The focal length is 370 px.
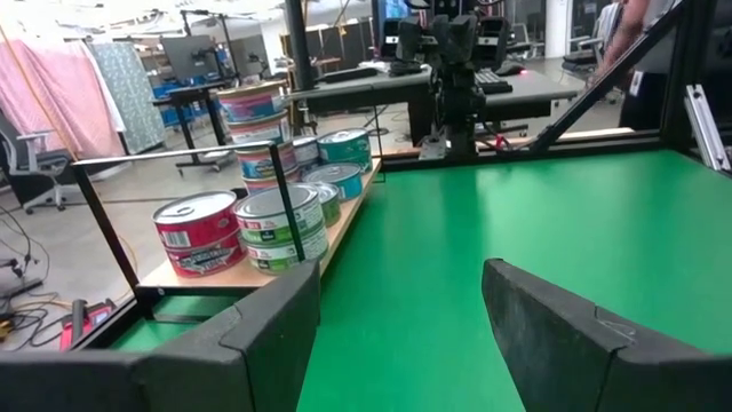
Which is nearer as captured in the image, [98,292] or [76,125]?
[98,292]

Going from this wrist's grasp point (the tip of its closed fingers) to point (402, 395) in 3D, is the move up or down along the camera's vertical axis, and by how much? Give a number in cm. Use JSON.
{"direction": "down", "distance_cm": 11.6}

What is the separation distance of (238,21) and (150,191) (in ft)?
7.916

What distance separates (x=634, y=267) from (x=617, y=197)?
17.7 cm

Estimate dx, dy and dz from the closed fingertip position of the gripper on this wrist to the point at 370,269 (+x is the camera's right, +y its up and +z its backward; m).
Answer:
(-0.009, -0.051, -0.321)

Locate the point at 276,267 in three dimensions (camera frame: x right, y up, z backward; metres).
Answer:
(-0.089, -0.055, -0.353)

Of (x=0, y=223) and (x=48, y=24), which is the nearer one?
(x=0, y=223)

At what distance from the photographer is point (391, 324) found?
13.40 inches

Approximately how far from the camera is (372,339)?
327 mm

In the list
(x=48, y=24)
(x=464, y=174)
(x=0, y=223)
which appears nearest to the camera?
(x=464, y=174)

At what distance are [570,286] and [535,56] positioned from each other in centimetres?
538.7

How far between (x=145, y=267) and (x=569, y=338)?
2.832 meters

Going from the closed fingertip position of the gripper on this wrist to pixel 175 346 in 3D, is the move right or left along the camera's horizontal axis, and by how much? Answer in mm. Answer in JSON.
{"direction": "left", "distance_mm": 41}

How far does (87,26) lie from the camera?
15.037ft

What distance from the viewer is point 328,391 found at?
0.926 ft

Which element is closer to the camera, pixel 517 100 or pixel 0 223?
pixel 517 100

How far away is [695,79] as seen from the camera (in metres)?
0.589

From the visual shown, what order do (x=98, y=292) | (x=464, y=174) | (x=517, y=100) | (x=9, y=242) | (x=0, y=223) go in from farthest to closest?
(x=0, y=223) → (x=9, y=242) → (x=98, y=292) → (x=517, y=100) → (x=464, y=174)

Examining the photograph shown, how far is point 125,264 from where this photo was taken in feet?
1.240

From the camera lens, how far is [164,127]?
553.9 cm

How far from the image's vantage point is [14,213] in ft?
13.049

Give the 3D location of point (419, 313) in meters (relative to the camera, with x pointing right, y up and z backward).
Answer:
(0.047, -0.098, -0.350)

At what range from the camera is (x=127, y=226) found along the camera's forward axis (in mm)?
3171

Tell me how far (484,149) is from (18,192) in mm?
5164

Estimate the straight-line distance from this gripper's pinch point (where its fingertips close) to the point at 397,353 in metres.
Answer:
0.221

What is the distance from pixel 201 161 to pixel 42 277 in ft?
7.945

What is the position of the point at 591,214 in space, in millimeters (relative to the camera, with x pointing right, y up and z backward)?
(285, -7, -472)
